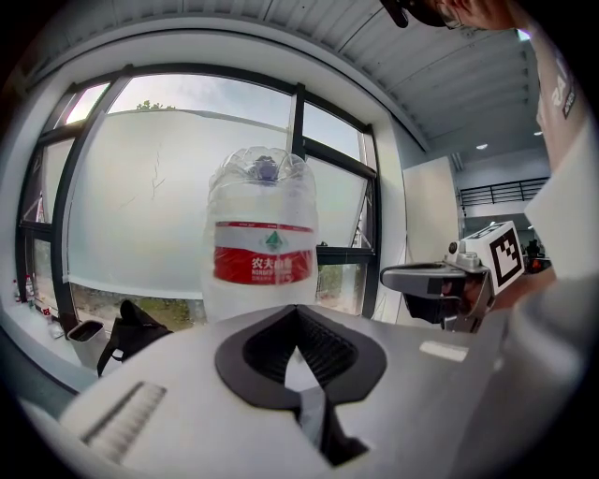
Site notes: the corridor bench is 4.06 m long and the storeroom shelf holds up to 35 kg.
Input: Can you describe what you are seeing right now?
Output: I see a large clear plastic bottle with a red and white label in front of big dark-framed windows, with a black-and-white marker on a device to the right and part of a person at the upper right.
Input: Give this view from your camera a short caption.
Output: Large water bottle by a window
Input: Determine whether the spot at pixel (168, 239) or the spot at pixel (335, 293) is closer to the camera.
Output: The spot at pixel (168, 239) is in front.
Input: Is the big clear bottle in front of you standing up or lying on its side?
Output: The big clear bottle is standing upright.
Input: what is distance between the spot at pixel (350, 302) and the bottle at (262, 238)
No need to be exact.
Output: Best guess: 1.5 m.
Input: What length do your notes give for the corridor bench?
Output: The corridor bench is 4.06 m long.
Input: How far away does the bottle at (262, 238) sit from the point where this was shot? No need to be exact.
Output: Close to 0.2 m.
